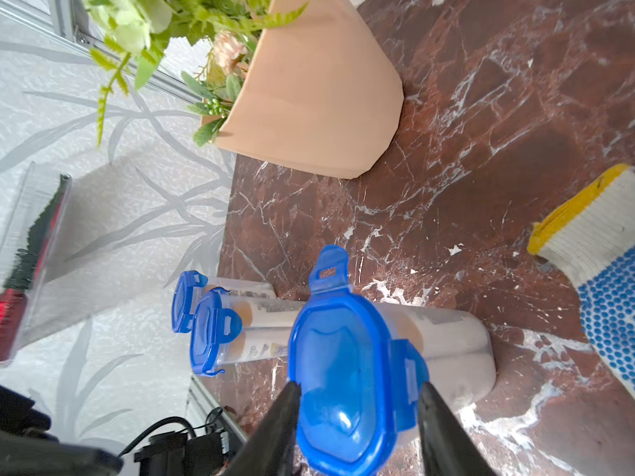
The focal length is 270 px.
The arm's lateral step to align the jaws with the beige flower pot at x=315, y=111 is 4.1 centimeters to the left.
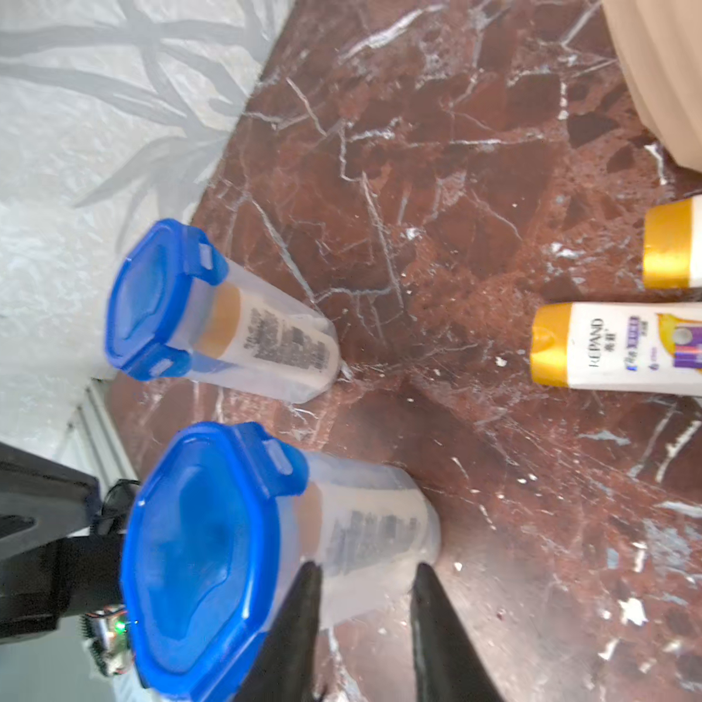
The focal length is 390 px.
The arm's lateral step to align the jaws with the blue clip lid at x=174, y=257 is 10.3 centimeters to the left.
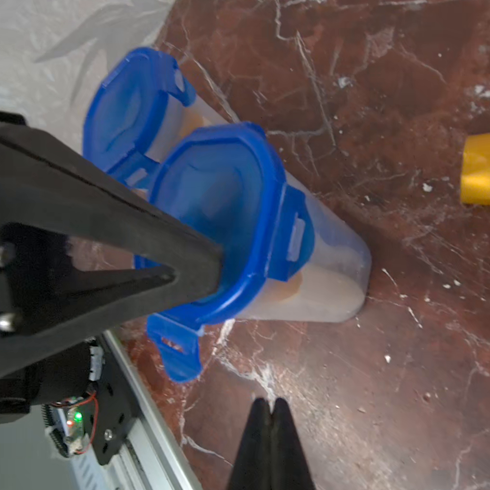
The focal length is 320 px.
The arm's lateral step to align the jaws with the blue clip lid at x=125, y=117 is 9.0 centimeters to the left.
